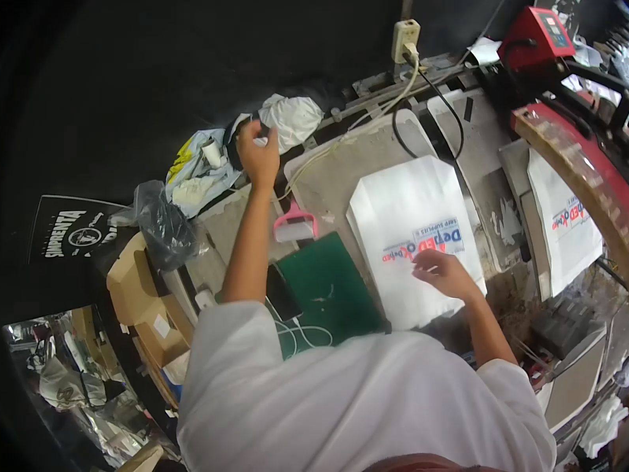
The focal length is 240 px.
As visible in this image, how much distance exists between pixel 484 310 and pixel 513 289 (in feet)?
4.108

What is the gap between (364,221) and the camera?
0.603m

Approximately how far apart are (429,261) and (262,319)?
337mm

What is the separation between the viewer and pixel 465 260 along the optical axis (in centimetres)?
55.4

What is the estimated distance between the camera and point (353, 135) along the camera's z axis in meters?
0.603

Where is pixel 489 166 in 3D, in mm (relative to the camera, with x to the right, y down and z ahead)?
(494, -196, 537)

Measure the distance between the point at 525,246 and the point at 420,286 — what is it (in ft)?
1.236

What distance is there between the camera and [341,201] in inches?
24.81

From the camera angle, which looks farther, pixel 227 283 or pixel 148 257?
pixel 148 257

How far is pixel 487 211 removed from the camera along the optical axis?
55.1 centimetres

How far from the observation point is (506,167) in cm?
43.0

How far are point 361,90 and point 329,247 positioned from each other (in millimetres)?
466

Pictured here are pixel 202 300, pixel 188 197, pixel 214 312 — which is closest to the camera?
pixel 214 312

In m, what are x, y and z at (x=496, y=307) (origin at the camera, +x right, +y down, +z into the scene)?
(1.109, 0.452, 1.141)

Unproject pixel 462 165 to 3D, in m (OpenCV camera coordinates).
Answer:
(0.404, -0.192, 0.556)

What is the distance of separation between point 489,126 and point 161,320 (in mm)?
1310

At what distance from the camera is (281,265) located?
66.7 centimetres

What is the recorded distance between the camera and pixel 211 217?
2.324 feet

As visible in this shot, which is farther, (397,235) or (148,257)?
(148,257)

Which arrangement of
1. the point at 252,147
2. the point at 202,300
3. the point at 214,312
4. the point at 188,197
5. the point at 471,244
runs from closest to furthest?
the point at 214,312
the point at 252,147
the point at 471,244
the point at 188,197
the point at 202,300

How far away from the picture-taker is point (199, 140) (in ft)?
1.826

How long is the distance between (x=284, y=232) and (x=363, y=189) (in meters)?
0.241
